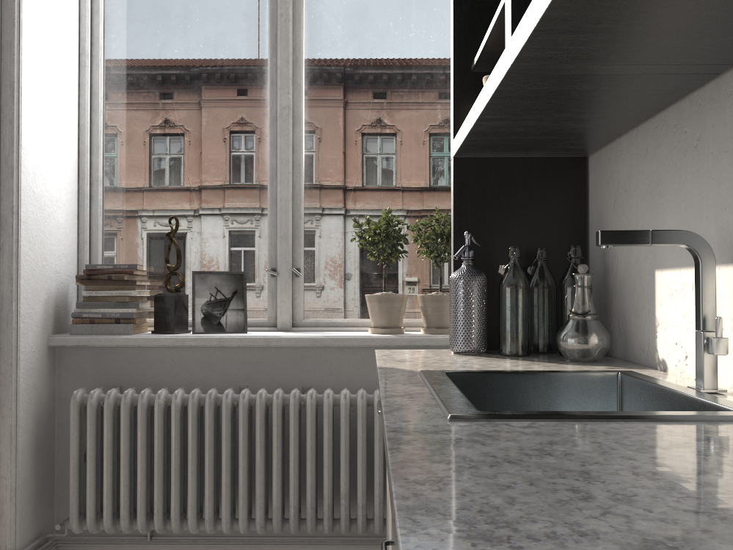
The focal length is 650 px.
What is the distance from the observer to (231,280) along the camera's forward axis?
272 centimetres

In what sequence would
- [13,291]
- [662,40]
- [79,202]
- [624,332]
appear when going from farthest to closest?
[79,202] > [13,291] > [624,332] > [662,40]

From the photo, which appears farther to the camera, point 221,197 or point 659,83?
point 221,197

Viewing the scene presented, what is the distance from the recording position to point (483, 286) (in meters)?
1.83

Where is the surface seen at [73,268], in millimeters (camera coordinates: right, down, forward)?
(-1248, -28, 2762)

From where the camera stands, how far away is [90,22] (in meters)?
2.85

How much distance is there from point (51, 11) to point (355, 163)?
4.43 ft

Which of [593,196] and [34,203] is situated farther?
[34,203]

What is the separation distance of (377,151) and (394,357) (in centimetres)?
133

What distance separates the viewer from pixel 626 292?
168 centimetres

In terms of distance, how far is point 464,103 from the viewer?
1963 millimetres

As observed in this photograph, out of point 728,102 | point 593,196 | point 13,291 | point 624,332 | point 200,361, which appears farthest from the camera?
point 200,361

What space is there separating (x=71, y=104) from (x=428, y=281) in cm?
170

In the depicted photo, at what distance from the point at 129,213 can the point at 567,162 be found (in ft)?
6.15

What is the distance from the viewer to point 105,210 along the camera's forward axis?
2859 millimetres

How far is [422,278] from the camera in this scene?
2844mm

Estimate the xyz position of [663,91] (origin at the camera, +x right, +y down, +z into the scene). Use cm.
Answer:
(60, -37, 131)

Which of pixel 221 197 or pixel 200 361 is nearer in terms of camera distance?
pixel 200 361

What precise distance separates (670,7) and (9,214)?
2223mm

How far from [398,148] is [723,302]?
71.9 inches

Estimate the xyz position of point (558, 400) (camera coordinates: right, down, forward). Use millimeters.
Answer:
(408, 267, 1381)

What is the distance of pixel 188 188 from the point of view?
2858mm

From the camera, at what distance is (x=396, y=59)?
2870 millimetres
